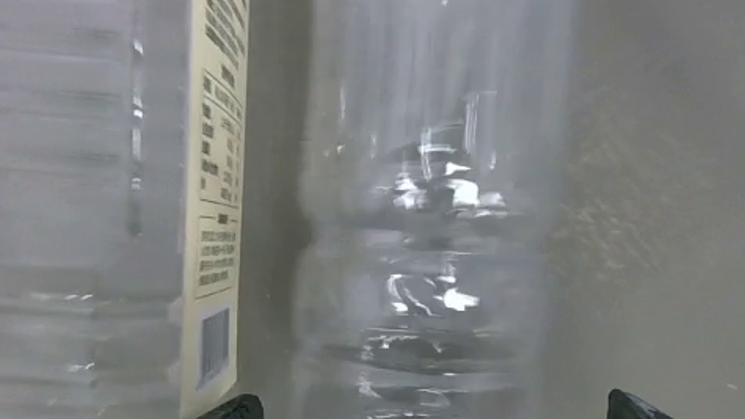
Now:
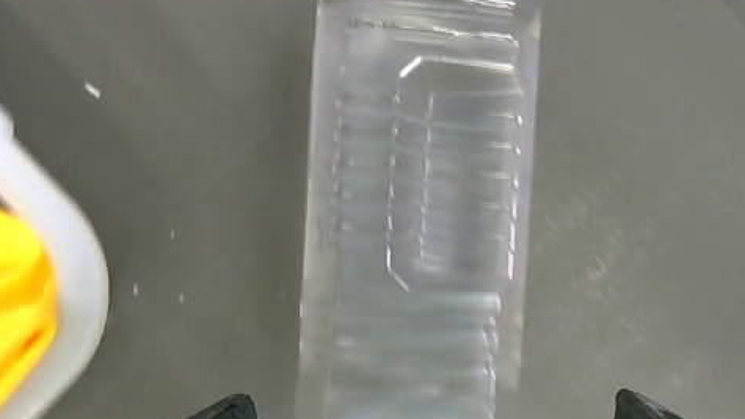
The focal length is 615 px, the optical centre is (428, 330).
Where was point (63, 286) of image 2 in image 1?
out of view
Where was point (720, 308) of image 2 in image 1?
[601, 299]
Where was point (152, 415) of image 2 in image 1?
out of view
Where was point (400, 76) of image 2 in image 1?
out of view
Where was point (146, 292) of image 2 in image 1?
out of view
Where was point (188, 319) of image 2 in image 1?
out of view
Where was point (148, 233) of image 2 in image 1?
out of view
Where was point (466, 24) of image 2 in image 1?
out of view
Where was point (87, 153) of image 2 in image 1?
out of view
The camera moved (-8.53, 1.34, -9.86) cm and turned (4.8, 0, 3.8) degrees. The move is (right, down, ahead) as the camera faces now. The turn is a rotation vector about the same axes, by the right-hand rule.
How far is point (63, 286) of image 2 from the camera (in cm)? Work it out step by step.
Match in image 1: out of view, so can't triangulate
Estimated depth ≈ 17.1 cm
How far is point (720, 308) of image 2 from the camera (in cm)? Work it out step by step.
Match in image 1: (601, 299)
Lens distortion: small
Without the rotation = (601, 299) rotated by (-4.8, 0, -3.8) degrees = (600, 339)
Shift in x = 600 - 720 = -120 px
Pixels from centre = 600 - 428 = 172 px
Depth = (focal length · move right - pixels from centre · move ahead) / shift = (615 · (-8.53) - 172 · (-9.86)) / (-120) = (-5245.95 - (-1695.92)) / (-120) = -3550.03 / (-120) = 29.6 cm
